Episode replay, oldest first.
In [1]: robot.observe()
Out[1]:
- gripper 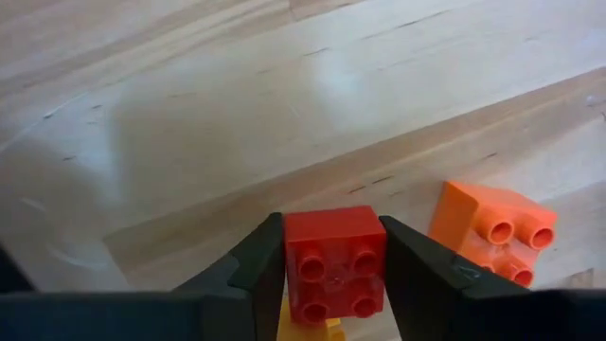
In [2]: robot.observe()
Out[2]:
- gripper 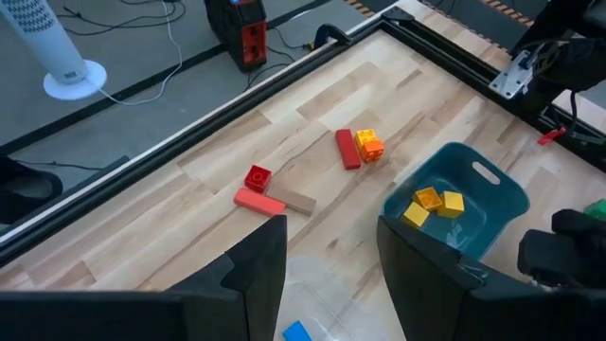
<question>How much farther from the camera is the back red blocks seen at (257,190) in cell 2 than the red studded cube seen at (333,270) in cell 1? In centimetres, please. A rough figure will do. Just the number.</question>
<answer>39</answer>
